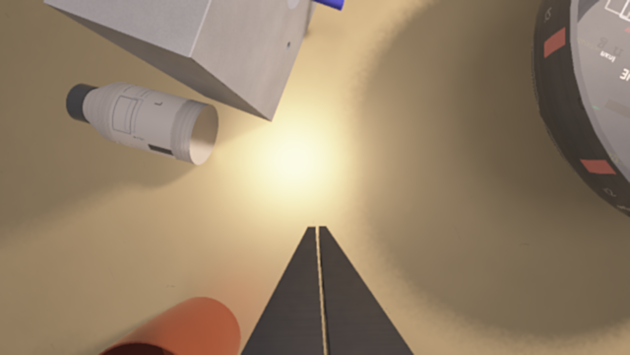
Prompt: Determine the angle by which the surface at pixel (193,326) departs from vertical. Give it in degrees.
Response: 4 deg

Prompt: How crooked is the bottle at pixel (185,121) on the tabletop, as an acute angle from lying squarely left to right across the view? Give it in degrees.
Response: 15 deg

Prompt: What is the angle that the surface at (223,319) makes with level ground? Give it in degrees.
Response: 84 deg

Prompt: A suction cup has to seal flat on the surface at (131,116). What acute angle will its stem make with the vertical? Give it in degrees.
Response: 3 deg

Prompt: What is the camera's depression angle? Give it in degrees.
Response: 86 deg

